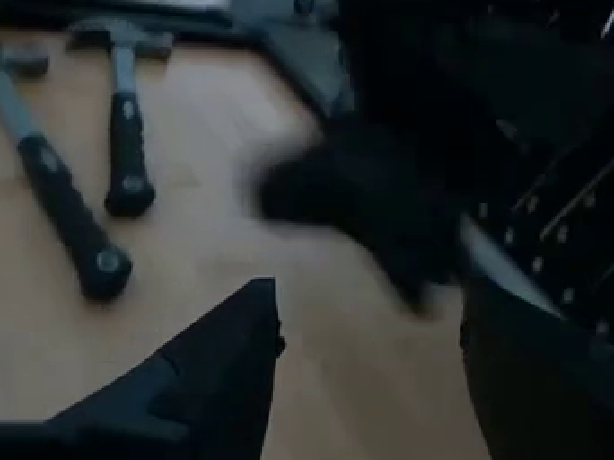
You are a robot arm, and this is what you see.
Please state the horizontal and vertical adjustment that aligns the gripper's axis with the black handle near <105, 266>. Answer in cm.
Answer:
left by 12.9; down by 10.1
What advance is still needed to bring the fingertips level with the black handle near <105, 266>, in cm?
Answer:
21.0
